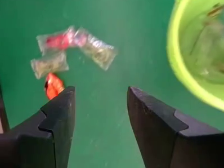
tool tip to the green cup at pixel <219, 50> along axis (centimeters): 13.9
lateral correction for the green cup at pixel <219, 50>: right
